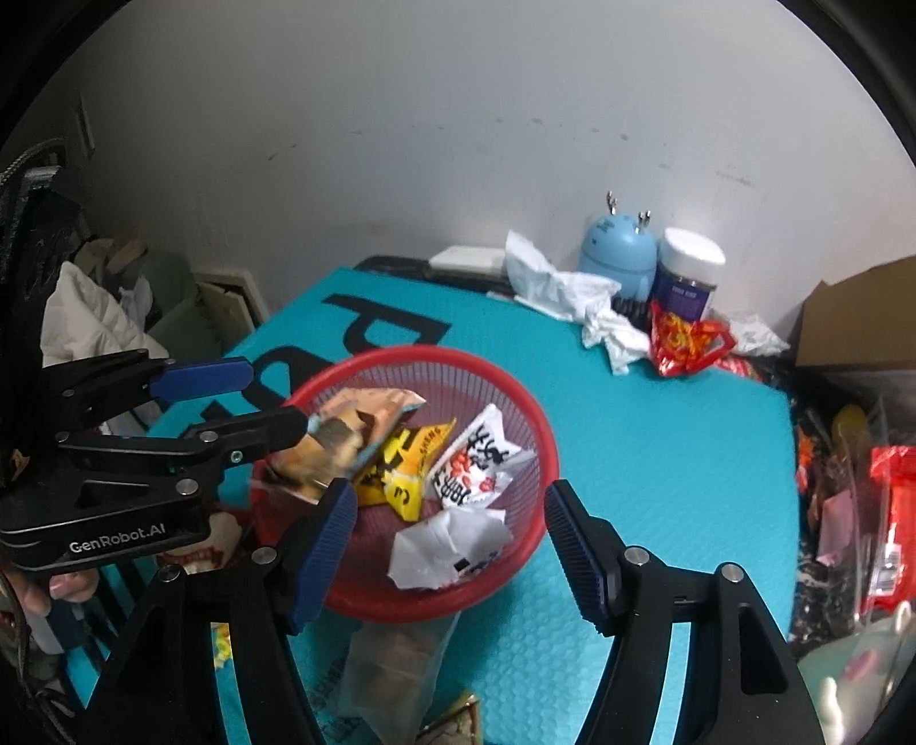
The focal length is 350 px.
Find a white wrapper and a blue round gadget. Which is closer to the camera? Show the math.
White wrapper: pixel (475, 469), depth ~ 20.5 cm
Blue round gadget: pixel (618, 247), depth ~ 29.1 cm
Depths: 20.5 < 29.1
Answer: white wrapper
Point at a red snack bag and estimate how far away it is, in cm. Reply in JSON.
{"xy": [682, 348], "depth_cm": 26.5}
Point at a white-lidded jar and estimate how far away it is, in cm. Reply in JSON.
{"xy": [691, 262], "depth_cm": 26.4}
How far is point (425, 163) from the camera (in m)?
0.383
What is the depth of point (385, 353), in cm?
24.6
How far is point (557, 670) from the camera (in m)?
0.145
